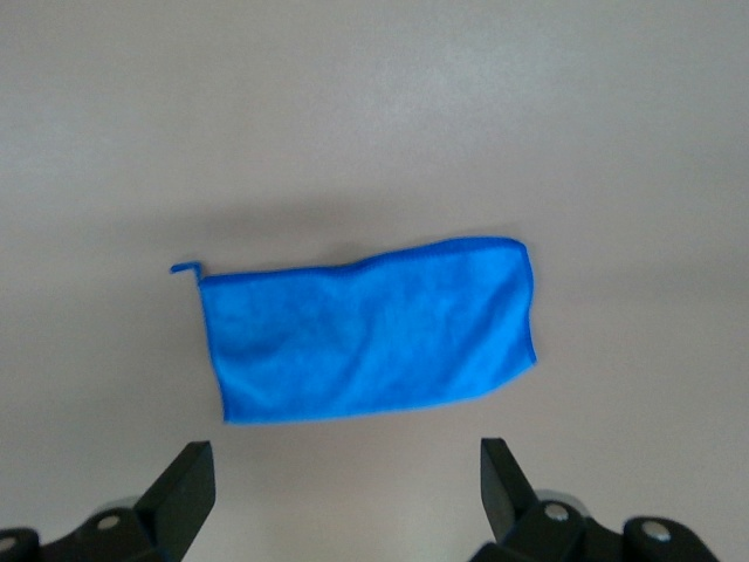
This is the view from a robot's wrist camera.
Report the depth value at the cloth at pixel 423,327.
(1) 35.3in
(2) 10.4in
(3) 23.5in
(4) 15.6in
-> 4
